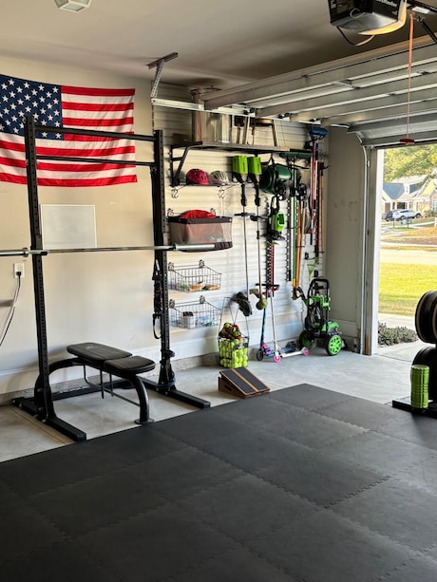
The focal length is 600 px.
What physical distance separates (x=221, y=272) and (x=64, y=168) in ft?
7.47

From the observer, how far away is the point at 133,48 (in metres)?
5.38

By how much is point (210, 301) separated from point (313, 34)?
335cm

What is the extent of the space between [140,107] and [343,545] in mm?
4984

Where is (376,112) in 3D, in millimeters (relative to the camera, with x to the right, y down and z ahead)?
(1680, -1893, 6414)

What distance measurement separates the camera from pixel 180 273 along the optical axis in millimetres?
7013

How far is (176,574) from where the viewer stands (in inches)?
119

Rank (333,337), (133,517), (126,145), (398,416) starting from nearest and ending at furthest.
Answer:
(133,517), (398,416), (126,145), (333,337)

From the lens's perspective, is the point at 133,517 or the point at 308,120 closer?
the point at 133,517

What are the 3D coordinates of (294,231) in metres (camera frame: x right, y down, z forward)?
(1.01, -0.79, 8.02)

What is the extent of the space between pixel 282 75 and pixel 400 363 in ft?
12.4

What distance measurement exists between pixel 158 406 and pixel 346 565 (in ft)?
9.80

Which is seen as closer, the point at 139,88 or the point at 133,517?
the point at 133,517

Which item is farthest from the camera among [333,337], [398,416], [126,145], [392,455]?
[333,337]

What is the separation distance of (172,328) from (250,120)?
273 centimetres

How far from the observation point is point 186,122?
698 centimetres

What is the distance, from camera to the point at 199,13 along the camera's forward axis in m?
4.46

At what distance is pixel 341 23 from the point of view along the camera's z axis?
3.51 m

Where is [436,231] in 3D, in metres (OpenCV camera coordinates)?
(4.52, -1.24, 12.42)

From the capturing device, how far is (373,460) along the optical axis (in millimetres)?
4365

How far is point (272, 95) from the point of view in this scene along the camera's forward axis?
5.65 meters

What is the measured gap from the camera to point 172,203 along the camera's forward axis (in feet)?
22.8

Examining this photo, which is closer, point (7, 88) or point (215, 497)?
point (215, 497)
